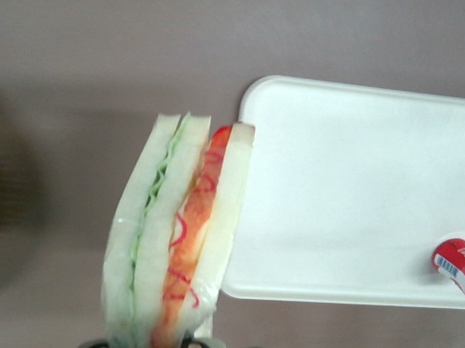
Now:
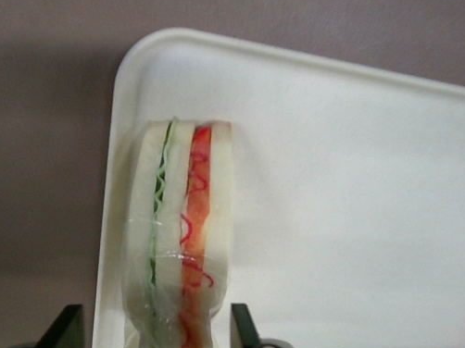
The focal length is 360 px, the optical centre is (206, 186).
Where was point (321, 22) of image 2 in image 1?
[342, 66]
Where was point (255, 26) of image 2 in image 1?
[308, 70]
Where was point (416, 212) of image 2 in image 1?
[400, 162]
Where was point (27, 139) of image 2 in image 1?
hidden
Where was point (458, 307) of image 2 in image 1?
[429, 218]
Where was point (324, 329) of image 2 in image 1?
[353, 240]
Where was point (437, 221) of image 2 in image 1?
[412, 167]
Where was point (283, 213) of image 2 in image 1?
[327, 170]
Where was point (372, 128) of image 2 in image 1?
[372, 118]
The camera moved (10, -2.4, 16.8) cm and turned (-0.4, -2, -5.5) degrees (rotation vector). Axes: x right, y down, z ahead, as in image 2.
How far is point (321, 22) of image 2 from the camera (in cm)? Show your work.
Match in image 1: (342, 66)
Lens distortion: small
Without the rotation = (342, 66) rotated by (0.4, 2, 5.5) degrees = (368, 76)
Disparity in y = 76 - 22 = 54 px
Pixels from centre = 76 - 186 = -110 px
Depth = (focal length · move down - pixels from centre · move ahead) / disparity = (360 · (-2.4) - (-110) · 16.8) / 54 = (-864 - (-1848)) / 54 = 984 / 54 = 18.2 cm
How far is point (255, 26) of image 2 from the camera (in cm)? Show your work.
Match in image 1: (308, 70)
Lens distortion: small
Without the rotation = (308, 70) rotated by (0.4, 2, 5.5) degrees = (333, 77)
Disparity in x = 333 - 255 = 78 px
Pixels from centre = 333 - 206 = 127 px
Depth = (focal length · move right - pixels from centre · move ahead) / disparity = (360 · 10 - 127 · 16.8) / 78 = (3600 - 2133.6) / 78 = 1466.4 / 78 = 18.8 cm
